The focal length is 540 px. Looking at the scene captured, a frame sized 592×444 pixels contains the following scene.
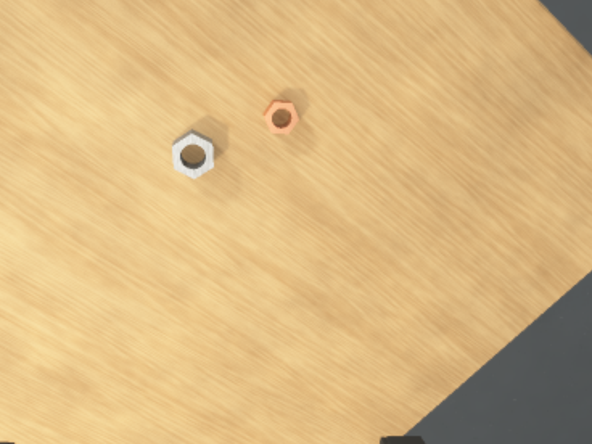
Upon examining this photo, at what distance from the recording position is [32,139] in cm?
33.1

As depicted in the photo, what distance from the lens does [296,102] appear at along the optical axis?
0.352 metres

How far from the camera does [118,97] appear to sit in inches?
13.05

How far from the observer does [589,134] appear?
15.53 inches

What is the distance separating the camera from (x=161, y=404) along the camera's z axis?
1.395 feet

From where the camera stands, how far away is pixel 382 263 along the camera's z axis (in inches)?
16.02

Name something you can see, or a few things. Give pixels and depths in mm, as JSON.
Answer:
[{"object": "nut", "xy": [190, 168], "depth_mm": 345}]

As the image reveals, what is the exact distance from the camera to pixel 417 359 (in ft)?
1.463
